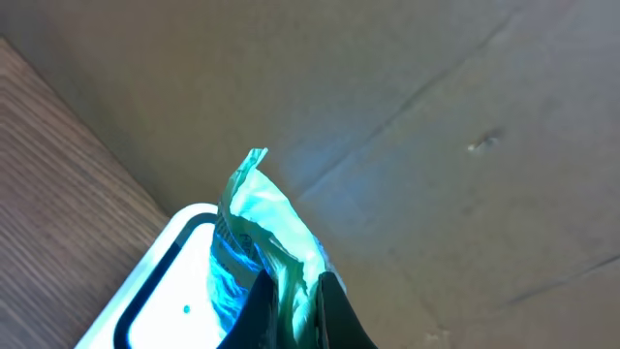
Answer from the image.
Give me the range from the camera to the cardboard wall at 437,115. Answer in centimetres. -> Maybe 18.1 cm.
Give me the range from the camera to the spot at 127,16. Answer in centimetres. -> Maybe 23.7 cm.
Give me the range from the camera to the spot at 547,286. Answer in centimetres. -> Maybe 18.9 cm.
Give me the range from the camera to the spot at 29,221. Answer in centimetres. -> Maybe 20.1 cm.
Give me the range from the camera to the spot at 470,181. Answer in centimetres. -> Maybe 18.6 cm.
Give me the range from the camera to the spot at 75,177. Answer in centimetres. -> Maybe 23.8 cm.
